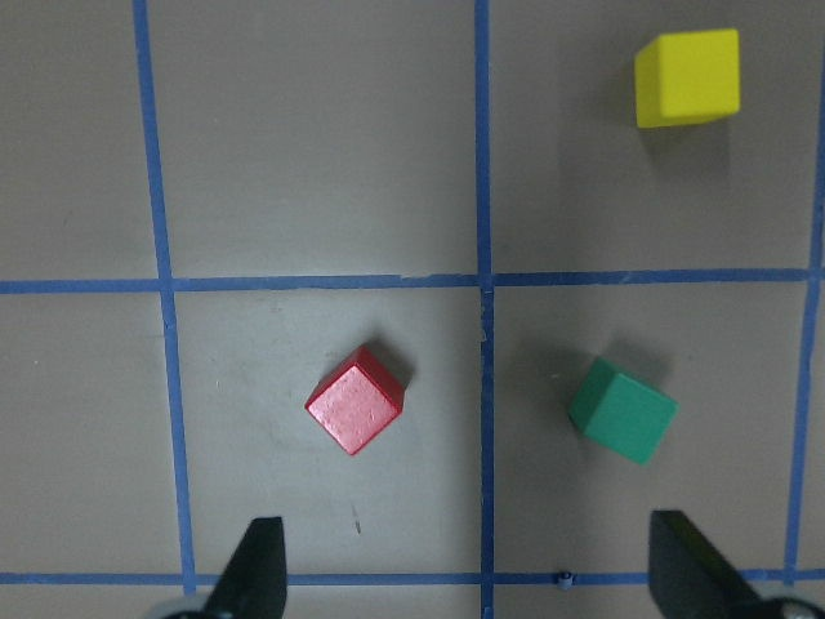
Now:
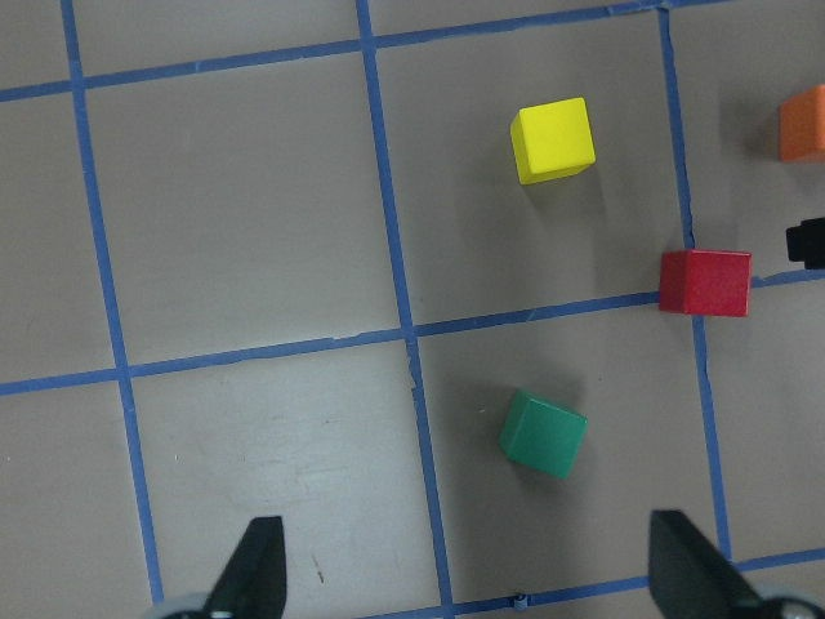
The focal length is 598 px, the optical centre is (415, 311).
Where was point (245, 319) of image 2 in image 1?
[306, 243]
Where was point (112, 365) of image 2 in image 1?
[155, 275]
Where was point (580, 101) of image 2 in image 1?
[733, 34]
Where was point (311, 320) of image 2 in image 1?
[379, 253]
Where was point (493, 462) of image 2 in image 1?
[557, 432]
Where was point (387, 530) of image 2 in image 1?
[433, 488]
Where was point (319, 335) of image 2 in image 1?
[385, 271]
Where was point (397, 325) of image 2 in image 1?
[474, 271]
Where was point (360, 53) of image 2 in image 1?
out of view
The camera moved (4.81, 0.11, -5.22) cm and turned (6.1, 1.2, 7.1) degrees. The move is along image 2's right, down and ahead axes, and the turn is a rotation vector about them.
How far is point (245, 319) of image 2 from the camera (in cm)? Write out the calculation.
Same point in image 1: (306, 243)
Lens distortion: small
With the camera's turn undone = (306, 243) rotated by (-6.1, -1.2, -7.1) degrees = (290, 321)
Parallax in x = 290 - 245 = 45 px
Pixels from centre = 290 - 415 = -125 px
Depth = (focal length * move right - pixels from centre * move ahead) / parallax = (598 * 4.81 - (-125) * (-5.22)) / 45 = (2876.38 - 652.5) / 45 = 2223.88 / 45 = 49.4 cm
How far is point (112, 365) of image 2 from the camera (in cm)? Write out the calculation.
Same point in image 1: (155, 275)
Lens distortion: small
With the camera's turn undone = (155, 275) rotated by (-6.1, -1.2, -7.1) degrees = (141, 372)
Parallax in x = 141 - 112 = 29 px
Pixels from centre = 141 - 415 = -274 px
Depth = (focal length * move right - pixels from centre * move ahead) / parallax = (598 * 4.81 - (-274) * (-5.22)) / 29 = (2876.38 - 1430.28) / 29 = 1446.1 / 29 = 49.9 cm
